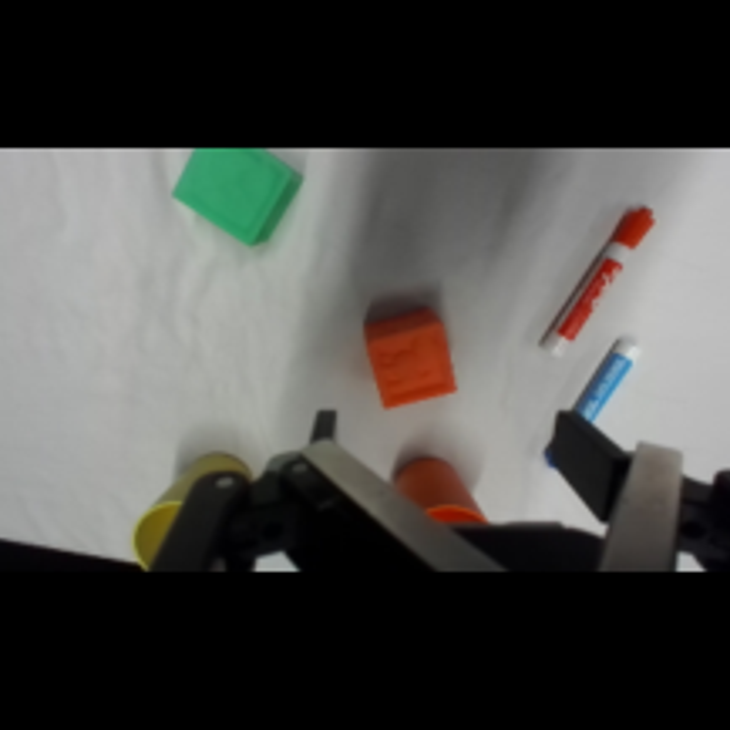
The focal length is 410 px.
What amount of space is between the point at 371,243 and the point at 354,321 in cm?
6.3

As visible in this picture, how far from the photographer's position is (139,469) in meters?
0.379

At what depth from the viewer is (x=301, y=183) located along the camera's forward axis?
29.8 centimetres

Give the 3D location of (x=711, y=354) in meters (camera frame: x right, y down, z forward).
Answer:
(0.302, -0.009, 0.355)

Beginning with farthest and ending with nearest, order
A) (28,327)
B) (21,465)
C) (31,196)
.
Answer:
1. (21,465)
2. (28,327)
3. (31,196)

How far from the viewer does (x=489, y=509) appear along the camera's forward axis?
401 mm

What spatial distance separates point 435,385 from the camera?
303 millimetres

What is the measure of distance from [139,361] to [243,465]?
0.129m

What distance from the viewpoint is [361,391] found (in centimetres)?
35.8

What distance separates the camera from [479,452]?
380 mm

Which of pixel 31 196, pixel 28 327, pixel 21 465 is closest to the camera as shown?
pixel 31 196

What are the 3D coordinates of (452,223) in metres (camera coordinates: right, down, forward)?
(0.067, -0.109, 0.314)

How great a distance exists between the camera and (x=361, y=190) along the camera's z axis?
30.4cm

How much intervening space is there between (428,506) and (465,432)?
0.294 feet

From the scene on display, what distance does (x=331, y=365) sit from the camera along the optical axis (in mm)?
349

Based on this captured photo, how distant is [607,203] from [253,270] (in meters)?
0.278

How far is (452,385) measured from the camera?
0.303 metres

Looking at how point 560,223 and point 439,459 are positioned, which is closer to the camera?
point 560,223

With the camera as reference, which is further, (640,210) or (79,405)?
(79,405)

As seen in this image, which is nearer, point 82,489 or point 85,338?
point 85,338

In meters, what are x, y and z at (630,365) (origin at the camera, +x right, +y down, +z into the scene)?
(0.221, 0.000, 0.339)

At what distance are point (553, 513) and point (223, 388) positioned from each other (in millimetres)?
339

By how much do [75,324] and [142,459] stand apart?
132mm
